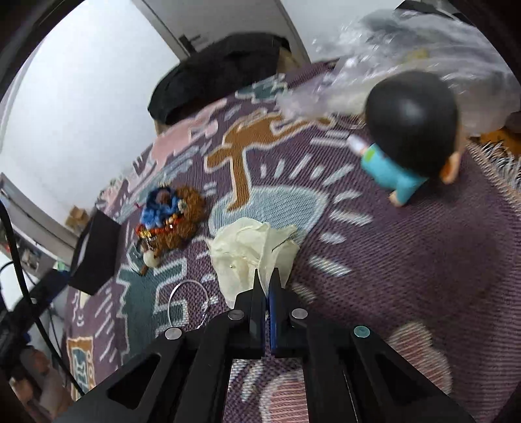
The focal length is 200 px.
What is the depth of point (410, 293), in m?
0.09
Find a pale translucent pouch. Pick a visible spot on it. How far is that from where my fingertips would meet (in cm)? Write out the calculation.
Where the fingertips would meet: pixel (265, 279), depth: about 12.9 cm
Pale translucent pouch: pixel (254, 250), depth: about 13.3 cm
Ahead = object depth - fingertip depth = 13.3 - 12.9 = 0.4 cm
Right of the fingertips: about -0.7 cm
Down from the fingertips: about -1.9 cm
Distance = sqrt(ahead^2 + right^2 + down^2) = sqrt(0.4^2 + (-0.7)^2 + (-1.9)^2) = 2.1 cm
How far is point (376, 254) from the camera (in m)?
0.11
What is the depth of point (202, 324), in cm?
13.9
